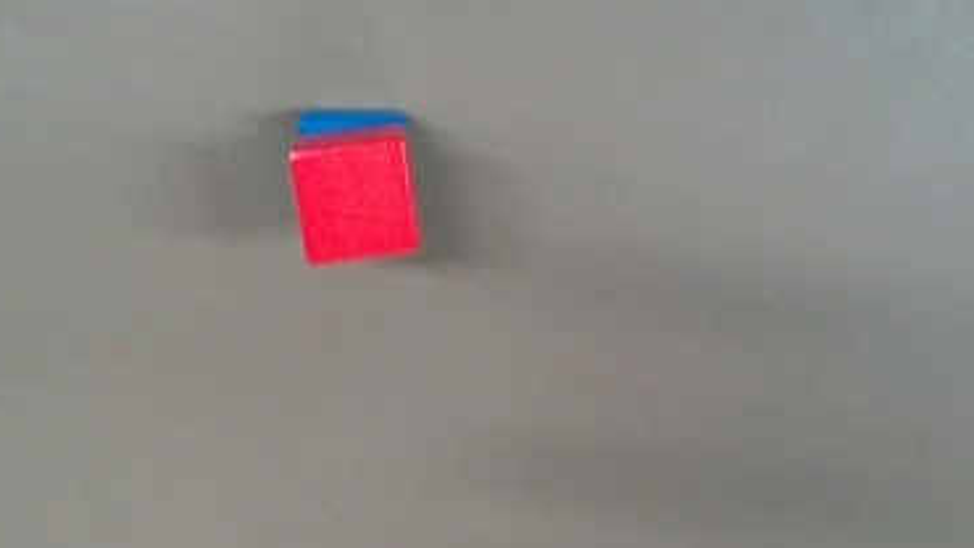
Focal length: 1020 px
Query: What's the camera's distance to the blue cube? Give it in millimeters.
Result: 468
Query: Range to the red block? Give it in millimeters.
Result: 432
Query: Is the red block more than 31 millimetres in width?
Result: yes
